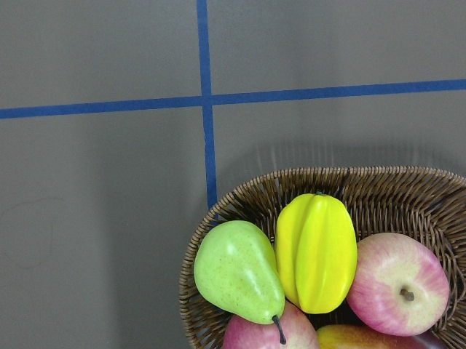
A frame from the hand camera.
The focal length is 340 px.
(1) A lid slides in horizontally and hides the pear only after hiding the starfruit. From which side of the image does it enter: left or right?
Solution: right
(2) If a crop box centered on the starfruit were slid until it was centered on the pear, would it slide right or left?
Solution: left
